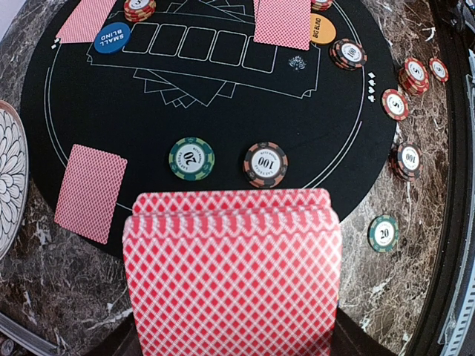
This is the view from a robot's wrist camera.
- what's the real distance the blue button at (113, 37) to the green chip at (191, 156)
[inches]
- Approximately 7.3 inches.
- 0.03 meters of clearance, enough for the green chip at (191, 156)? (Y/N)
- N.
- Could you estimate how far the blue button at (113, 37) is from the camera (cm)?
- The blue button at (113, 37) sits about 25.2 centimeters away.
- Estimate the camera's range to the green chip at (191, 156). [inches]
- It's 9.0 inches away.
